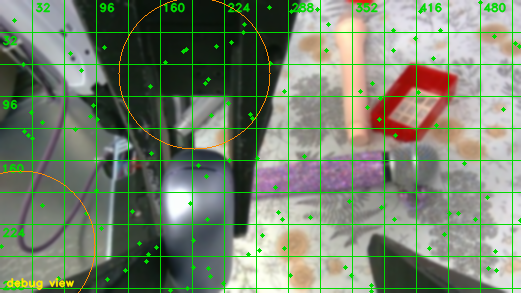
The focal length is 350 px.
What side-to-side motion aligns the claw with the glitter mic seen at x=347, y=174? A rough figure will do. 9cm right or so.
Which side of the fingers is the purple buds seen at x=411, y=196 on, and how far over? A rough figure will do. Roughly 16cm right.
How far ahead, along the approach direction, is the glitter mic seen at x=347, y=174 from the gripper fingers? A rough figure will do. Close to 20cm.
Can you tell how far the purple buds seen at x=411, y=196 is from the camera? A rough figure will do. The depth is 41cm.
